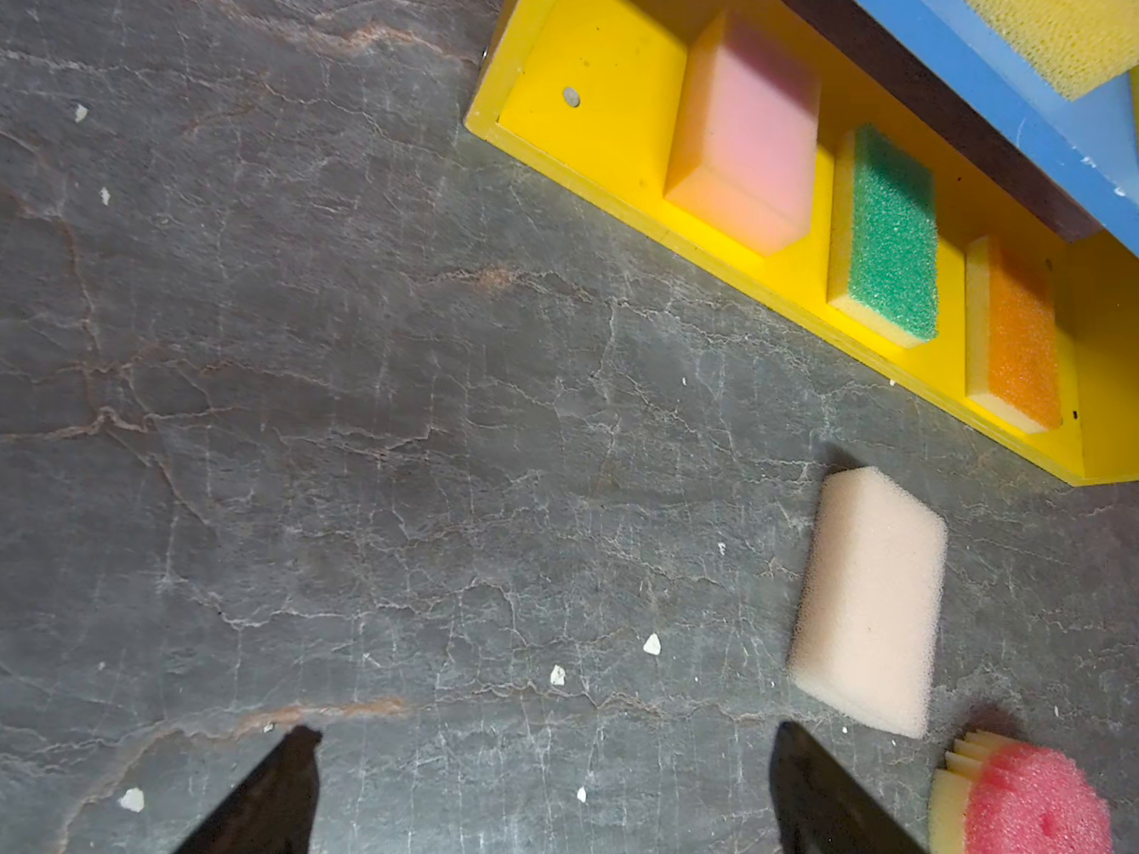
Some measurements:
1. If you rotated this photo by 180 degrees, would the pale sponge seen at column 865, row 631 be the lower of the two, compared with the orange sponge seen at column 1012, row 372?
no
2. If the wrist turned the camera toward the orange sponge seen at column 1012, row 372, would it be turning right or left?
right
